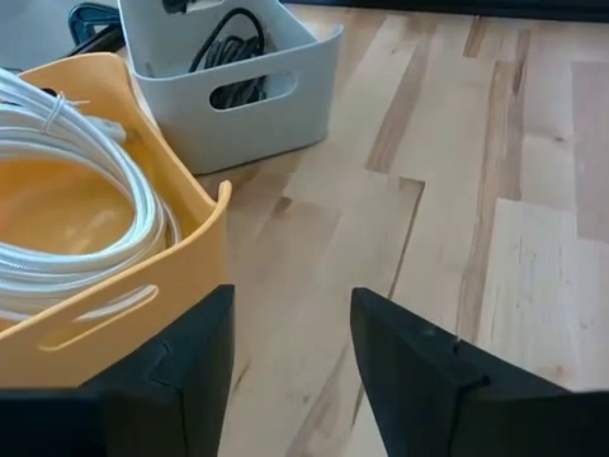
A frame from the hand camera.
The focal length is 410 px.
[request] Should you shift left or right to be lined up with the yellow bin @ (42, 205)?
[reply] Left.
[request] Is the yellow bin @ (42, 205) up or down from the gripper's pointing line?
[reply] Down.
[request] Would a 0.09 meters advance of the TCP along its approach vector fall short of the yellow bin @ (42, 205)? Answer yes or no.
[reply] Yes.
